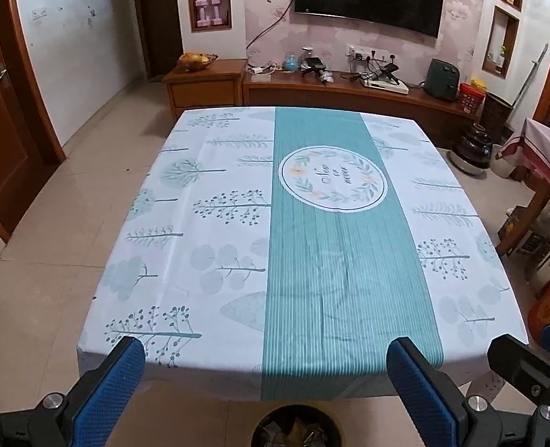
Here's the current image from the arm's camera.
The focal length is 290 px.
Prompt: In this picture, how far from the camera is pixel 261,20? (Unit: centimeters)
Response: Somewhere near 173.2 cm.

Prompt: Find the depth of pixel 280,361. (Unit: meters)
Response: It's about 0.296 m away.

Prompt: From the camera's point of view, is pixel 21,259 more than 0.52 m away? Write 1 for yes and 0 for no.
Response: 1

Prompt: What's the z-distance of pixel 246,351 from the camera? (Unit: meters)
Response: Close to 0.303 m.

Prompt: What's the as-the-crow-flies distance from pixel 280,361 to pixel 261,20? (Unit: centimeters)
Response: About 216.2 cm.

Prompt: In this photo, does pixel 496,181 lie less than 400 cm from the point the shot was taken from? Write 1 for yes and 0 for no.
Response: 1

